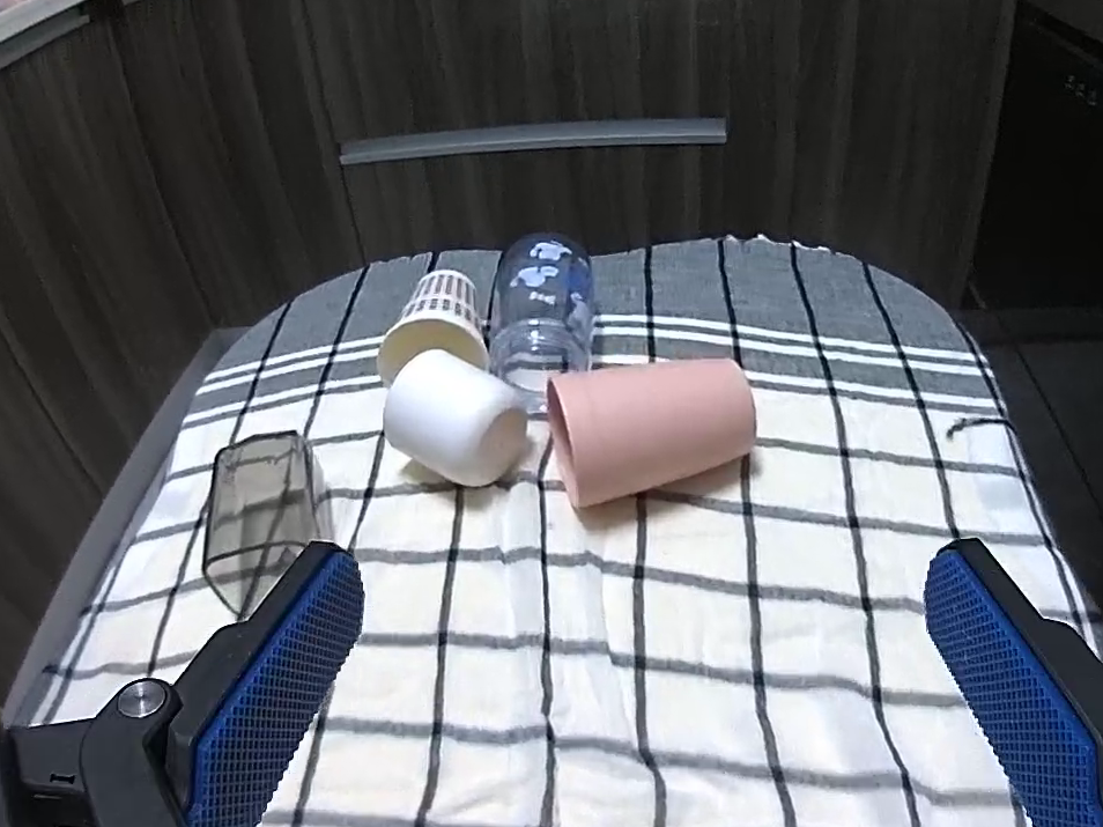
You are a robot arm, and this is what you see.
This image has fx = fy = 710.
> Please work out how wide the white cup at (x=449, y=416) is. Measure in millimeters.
83 millimeters
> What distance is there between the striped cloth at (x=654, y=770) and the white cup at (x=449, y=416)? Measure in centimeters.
20.9 centimeters
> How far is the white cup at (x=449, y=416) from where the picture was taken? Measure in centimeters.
37.3 centimeters
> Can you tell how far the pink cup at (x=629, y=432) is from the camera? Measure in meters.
0.358 meters
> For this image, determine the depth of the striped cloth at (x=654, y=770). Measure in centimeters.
26.8 centimeters
